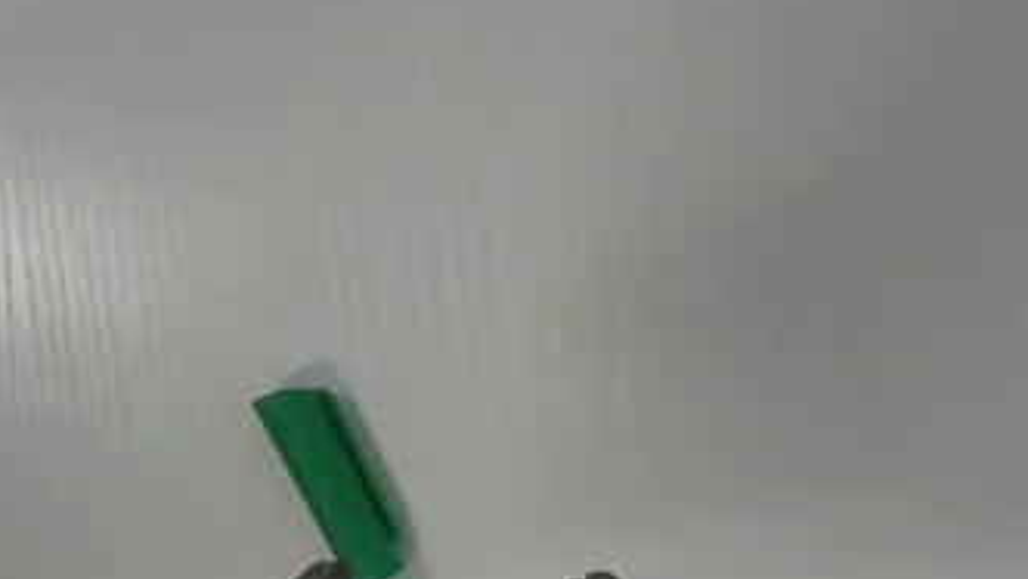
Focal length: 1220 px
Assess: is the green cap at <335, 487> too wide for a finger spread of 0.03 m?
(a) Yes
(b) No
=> b
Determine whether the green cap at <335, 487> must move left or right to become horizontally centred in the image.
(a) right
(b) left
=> a
